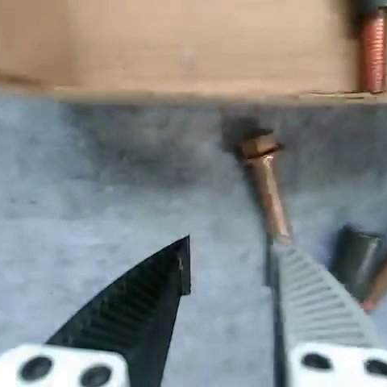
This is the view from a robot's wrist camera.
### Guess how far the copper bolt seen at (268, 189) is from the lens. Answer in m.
0.149 meters.

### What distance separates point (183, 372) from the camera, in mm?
172 millimeters.

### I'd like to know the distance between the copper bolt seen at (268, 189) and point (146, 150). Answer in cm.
5.3 centimeters.

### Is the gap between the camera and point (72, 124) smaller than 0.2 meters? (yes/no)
Yes.

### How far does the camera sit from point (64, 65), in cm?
13.4 centimeters.

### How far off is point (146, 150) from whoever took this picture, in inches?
6.0 inches.

